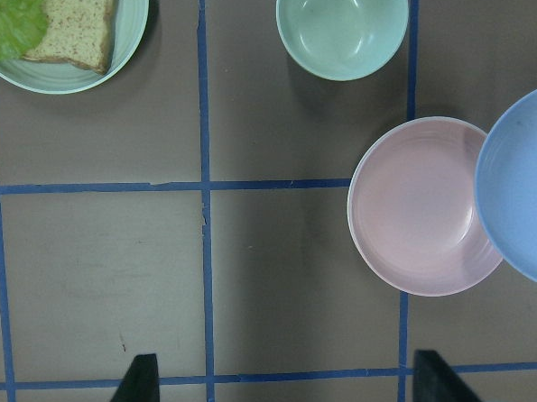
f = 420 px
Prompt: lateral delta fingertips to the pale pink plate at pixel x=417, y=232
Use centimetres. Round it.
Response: right: 19 cm

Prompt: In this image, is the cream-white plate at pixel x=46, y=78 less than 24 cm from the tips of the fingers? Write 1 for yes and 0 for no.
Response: 0

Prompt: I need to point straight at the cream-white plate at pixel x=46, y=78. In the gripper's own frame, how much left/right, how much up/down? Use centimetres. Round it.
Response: left: 24 cm / up: 17 cm

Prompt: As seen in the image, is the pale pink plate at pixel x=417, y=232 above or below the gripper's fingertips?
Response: above

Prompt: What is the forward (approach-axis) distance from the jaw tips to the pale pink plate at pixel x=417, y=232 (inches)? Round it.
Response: 13 in

